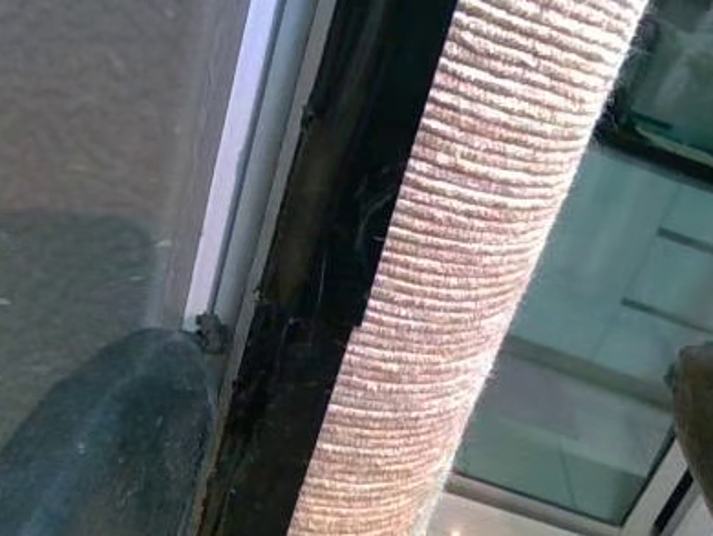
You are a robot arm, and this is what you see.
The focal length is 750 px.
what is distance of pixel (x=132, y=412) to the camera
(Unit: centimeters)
Around 7.5 centimeters.
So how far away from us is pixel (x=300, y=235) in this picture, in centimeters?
That's 9.0 centimeters.
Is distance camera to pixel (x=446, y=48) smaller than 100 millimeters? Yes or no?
yes
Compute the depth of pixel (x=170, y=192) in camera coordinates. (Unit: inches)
3.7 inches from the camera.
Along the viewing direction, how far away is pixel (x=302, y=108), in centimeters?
I'd say 8.3 centimeters.
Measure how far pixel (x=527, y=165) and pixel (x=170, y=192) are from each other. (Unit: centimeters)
Straight line: 4.4 centimeters.
